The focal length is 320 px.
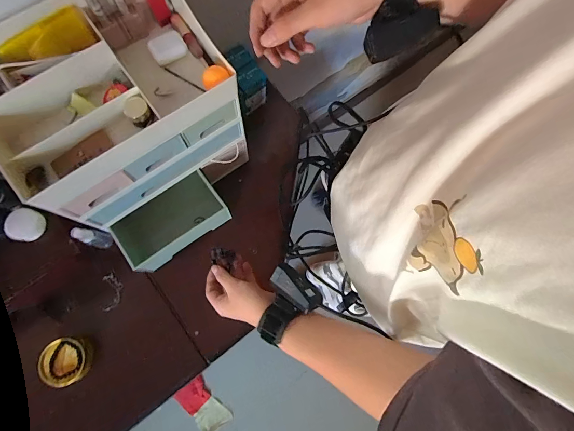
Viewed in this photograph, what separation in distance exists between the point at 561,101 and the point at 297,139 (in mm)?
600

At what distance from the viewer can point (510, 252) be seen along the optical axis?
177 mm

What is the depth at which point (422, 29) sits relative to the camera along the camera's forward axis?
1.054 feet

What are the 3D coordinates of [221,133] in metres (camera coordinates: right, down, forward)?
(-0.115, -0.144, 0.562)

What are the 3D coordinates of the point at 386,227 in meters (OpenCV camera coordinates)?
(0.105, 0.012, 0.339)

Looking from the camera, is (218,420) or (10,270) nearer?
(10,270)

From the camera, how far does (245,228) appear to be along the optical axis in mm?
763

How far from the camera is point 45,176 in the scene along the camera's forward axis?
0.442 meters

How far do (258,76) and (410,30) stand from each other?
420mm

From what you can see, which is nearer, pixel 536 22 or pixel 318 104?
pixel 536 22

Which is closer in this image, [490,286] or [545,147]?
[545,147]

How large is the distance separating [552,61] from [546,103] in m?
0.021

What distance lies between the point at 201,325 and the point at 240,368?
75.1 cm

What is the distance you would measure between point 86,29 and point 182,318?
1.763ft

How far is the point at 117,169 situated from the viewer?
45.8 centimetres

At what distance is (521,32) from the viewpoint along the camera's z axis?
0.679 feet

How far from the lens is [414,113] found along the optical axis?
31.6cm

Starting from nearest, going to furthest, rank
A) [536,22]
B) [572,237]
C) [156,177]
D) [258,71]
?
[572,237] < [536,22] < [156,177] < [258,71]

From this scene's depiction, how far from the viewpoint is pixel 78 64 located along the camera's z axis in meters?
0.425

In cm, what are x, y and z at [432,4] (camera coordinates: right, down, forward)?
(14.6, -21.2, 32.1)

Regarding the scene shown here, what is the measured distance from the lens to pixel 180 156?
1.776 feet

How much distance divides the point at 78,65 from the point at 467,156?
0.478 meters

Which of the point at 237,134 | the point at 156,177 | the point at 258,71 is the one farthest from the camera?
the point at 258,71
